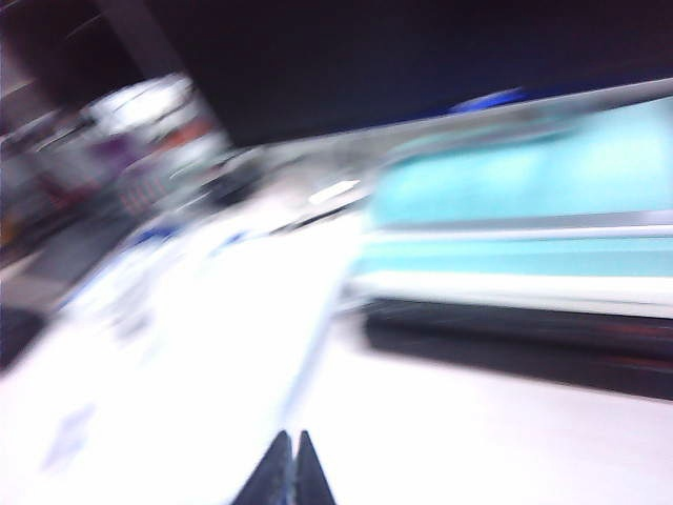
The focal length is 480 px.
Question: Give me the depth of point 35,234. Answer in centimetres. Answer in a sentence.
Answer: Looking through the camera, point 35,234 is about 99.8 cm away.

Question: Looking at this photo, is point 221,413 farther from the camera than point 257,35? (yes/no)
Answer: yes

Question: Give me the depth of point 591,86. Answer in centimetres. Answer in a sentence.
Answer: Judging by eye, point 591,86 is 30.7 cm from the camera.

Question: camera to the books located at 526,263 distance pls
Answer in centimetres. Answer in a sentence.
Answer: Seen from the camera, the books located at 526,263 lie at a depth of 35.1 cm.

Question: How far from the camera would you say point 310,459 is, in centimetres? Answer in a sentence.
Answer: In this image, the depth of point 310,459 is roughly 8.7 cm.

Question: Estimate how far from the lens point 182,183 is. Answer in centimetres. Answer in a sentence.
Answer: From the viewpoint of this photo, point 182,183 is 83.7 cm away.

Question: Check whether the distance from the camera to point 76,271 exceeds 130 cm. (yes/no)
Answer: no

